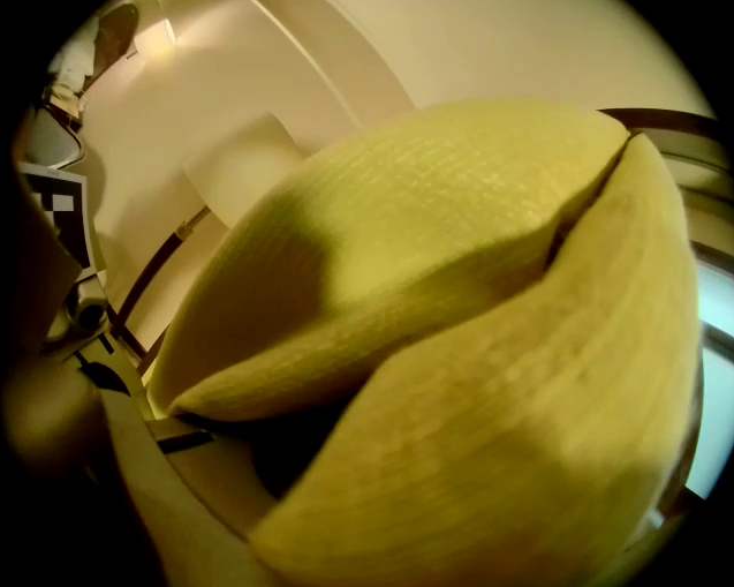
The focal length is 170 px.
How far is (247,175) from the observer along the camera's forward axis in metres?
0.478

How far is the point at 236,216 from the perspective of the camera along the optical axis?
20.84 inches

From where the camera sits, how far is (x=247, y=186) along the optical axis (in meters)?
0.496

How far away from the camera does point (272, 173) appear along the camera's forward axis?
0.527 meters
